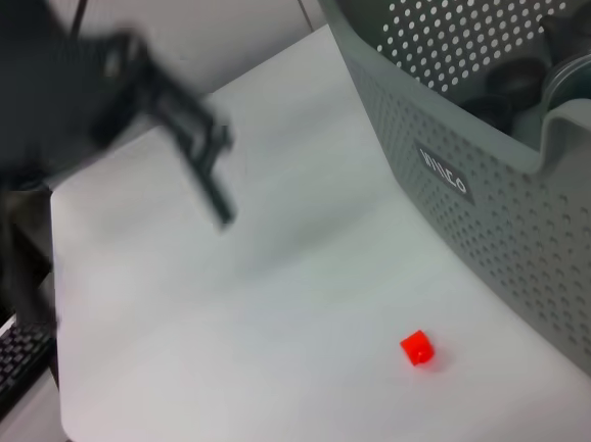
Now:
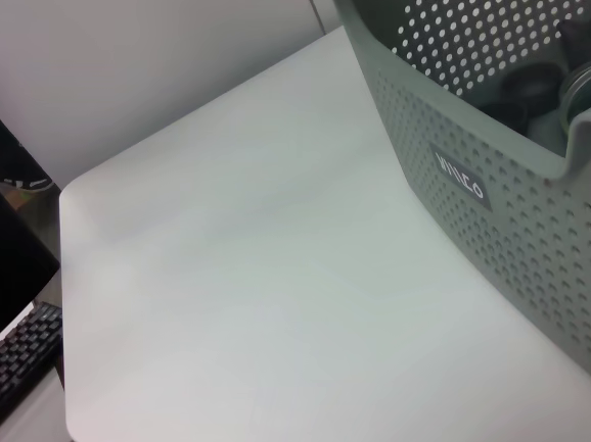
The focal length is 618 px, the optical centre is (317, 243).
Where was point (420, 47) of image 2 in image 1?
[405, 44]
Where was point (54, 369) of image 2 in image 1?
[48, 370]
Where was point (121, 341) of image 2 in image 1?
[114, 340]
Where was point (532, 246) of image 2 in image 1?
[513, 239]
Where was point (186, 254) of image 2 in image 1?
[178, 253]
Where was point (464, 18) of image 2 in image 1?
[448, 15]
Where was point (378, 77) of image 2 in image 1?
[363, 75]
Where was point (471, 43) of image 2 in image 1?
[456, 39]
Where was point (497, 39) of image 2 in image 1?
[481, 35]
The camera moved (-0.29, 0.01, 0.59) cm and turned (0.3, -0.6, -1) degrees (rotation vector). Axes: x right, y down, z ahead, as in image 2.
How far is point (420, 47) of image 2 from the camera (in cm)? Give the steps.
Same point in image 1: (405, 44)
Lens distortion: small
With the camera's turn undone = (405, 44) rotated by (-0.3, 0.6, 1) degrees = (415, 49)
Disparity in x = 415 − 420 = -5 px, too small to triangulate
Estimated depth ≈ 46.2 cm
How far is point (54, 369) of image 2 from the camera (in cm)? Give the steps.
Same point in image 1: (48, 370)
Lens distortion: small
With the camera's turn undone = (48, 370) rotated by (-0.3, 0.6, 1) degrees = (53, 368)
Disparity in x = 53 − 54 = -1 px, too small to triangulate
Estimated depth ≈ 83.5 cm
